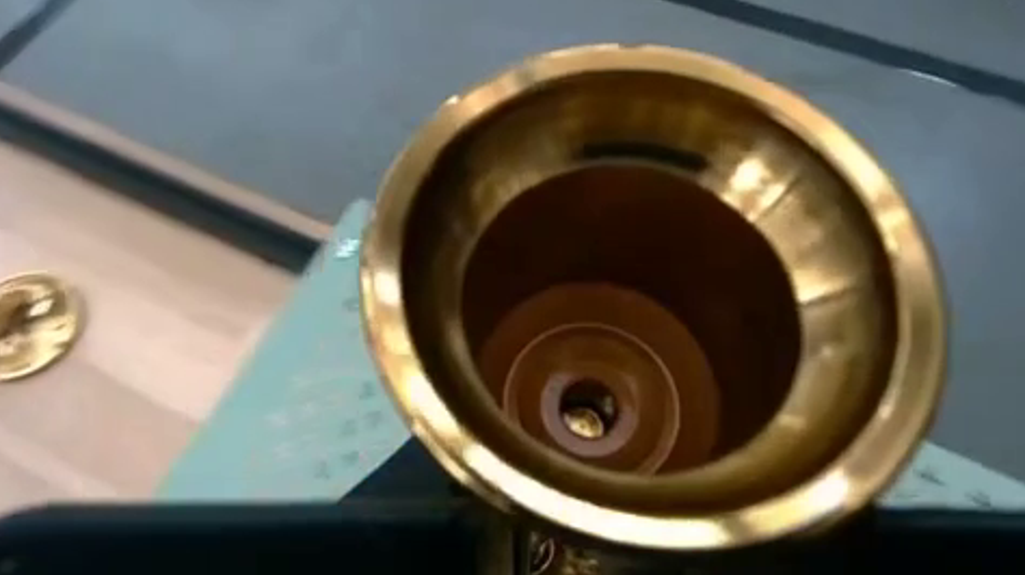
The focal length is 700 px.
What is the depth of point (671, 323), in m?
0.091
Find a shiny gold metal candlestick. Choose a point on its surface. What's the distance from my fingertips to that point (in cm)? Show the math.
Where the fingertips would meet: pixel (561, 362), depth ≈ 10.9 cm
Shiny gold metal candlestick: pixel (654, 310), depth ≈ 9.2 cm
Forward = object depth - fingertip depth = 9.2 - 10.9 = -1.7 cm
Right of the fingertips ≈ 1.1 cm
Down from the fingertips ≈ -1.0 cm
Straight-line distance = sqrt(forward^2 + right^2 + down^2) = sqrt((-1.7)^2 + 1.1^2 + (-1.0)^2) = 2.3 cm
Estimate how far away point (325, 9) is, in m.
1.695
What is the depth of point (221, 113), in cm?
155.2
